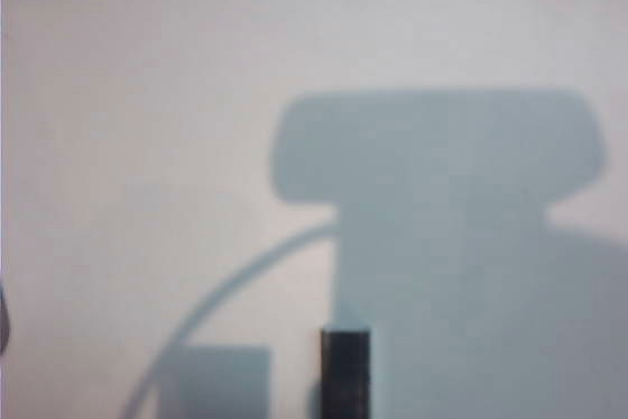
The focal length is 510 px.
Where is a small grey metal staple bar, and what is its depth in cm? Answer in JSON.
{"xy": [344, 394], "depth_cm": 13.1}
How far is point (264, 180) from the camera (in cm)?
13.5
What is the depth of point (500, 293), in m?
0.13
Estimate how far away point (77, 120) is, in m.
0.14
